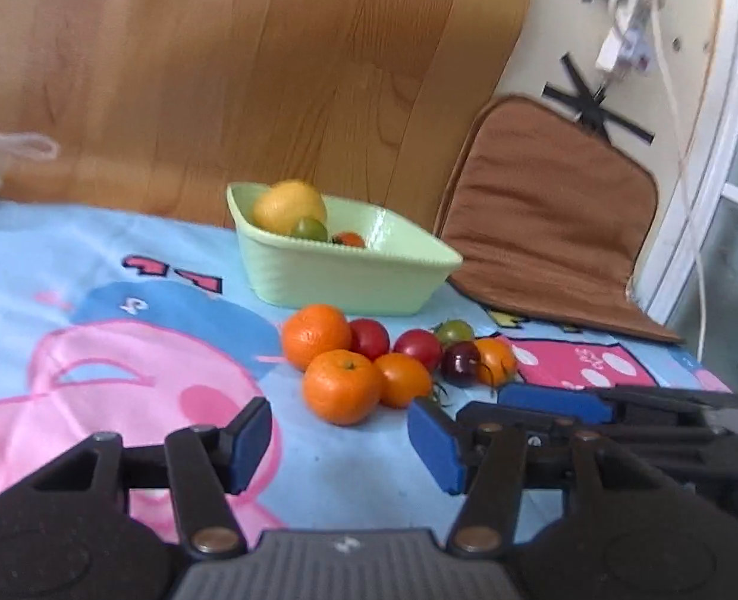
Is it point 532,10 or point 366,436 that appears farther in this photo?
point 532,10

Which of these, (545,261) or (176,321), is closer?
(176,321)

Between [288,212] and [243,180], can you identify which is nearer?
[288,212]

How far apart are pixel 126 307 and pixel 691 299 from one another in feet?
2.525

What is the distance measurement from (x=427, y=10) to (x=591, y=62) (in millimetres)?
248

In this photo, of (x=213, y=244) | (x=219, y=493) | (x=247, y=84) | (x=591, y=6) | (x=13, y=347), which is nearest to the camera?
(x=219, y=493)

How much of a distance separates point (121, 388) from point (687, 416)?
0.259 meters

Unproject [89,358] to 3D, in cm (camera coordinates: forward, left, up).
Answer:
(18.9, 13.9, -2.9)

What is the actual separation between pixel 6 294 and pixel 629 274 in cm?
78.1

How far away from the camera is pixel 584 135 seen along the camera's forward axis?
50.2 cm

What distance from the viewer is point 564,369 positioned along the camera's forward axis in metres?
0.332

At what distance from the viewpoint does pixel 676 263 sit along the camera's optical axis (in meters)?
0.606

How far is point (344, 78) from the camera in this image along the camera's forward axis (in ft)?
1.368

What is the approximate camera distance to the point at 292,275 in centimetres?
28.3

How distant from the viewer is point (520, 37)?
44.0 centimetres

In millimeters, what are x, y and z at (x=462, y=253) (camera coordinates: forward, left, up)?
(519, -112, 55)

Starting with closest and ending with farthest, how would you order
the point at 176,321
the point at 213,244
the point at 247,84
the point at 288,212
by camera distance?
the point at 176,321 → the point at 288,212 → the point at 213,244 → the point at 247,84

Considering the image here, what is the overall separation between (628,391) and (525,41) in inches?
17.42

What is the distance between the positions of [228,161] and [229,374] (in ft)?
0.987

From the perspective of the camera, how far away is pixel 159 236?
0.348 m

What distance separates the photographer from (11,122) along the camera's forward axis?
341 millimetres

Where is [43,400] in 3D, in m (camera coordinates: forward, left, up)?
(0.153, 0.142, -0.044)

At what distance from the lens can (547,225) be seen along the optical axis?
54.8 cm
